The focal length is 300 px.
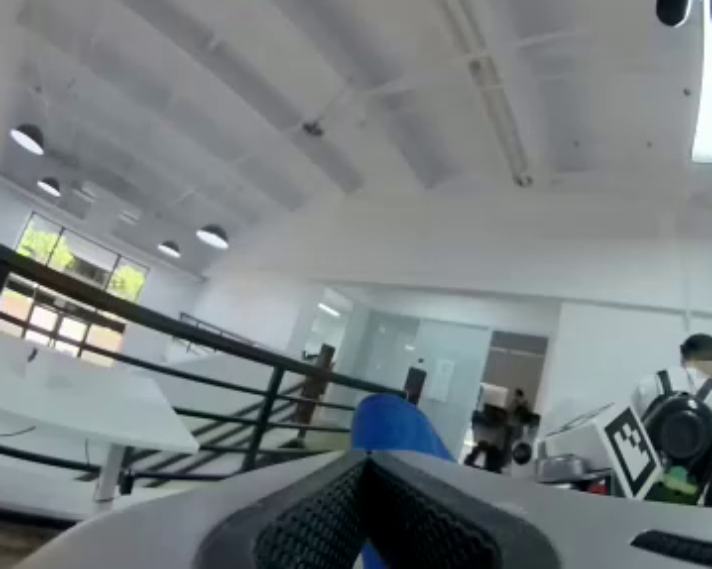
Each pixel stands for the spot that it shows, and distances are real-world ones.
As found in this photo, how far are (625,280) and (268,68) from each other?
4346mm

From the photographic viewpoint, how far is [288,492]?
7.1 centimetres

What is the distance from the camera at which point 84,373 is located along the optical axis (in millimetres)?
816

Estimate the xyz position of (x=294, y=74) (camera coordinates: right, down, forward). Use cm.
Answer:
(-71.4, -245.2, 310.2)

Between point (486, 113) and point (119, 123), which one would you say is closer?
point (486, 113)

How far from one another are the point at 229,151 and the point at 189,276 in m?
3.779

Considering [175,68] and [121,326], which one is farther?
[121,326]

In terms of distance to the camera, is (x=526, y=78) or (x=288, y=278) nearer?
(x=526, y=78)

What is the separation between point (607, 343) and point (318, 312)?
4296 mm

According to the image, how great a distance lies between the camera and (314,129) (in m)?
2.696

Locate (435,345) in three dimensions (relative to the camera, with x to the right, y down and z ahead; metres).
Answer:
(1.381, 1.064, 5.033)

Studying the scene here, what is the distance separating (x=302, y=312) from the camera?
16.212 ft

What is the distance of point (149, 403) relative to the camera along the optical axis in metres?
0.854

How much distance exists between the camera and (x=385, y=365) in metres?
5.457

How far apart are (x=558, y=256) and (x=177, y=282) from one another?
7.694m

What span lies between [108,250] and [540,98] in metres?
8.494

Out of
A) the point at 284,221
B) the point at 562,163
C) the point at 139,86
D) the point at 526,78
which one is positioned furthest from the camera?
the point at 284,221

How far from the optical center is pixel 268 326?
517.5cm

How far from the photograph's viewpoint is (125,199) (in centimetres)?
566.6

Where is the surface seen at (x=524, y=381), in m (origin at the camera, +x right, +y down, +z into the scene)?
(2.570, 1.457, 4.055)

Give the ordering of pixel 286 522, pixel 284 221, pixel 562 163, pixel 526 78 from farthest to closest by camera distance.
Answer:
pixel 284 221, pixel 562 163, pixel 526 78, pixel 286 522

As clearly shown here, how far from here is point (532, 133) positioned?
245.6 centimetres

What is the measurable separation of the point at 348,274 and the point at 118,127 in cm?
486.1
